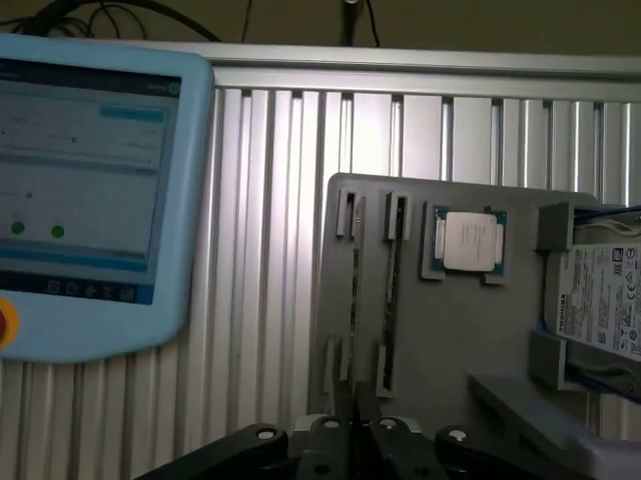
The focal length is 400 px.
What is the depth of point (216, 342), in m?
0.303
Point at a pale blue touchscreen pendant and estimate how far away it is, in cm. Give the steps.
Position in the image: (90, 180)
Edge pixels: (106, 45), (106, 356)
Size in the image = 356 - 45 = 311 px
Actual size: about 21.9 cm
Depth = focal length * actual size / size in the image = 400 * 21.9 / 311 = 28.2 cm
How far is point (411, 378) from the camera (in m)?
0.295
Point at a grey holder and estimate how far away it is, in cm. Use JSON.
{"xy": [452, 340], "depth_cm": 29.6}
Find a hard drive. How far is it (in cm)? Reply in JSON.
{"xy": [601, 299], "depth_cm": 23.1}
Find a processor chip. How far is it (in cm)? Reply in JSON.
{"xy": [469, 244], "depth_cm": 28.6}
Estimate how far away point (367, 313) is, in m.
0.297
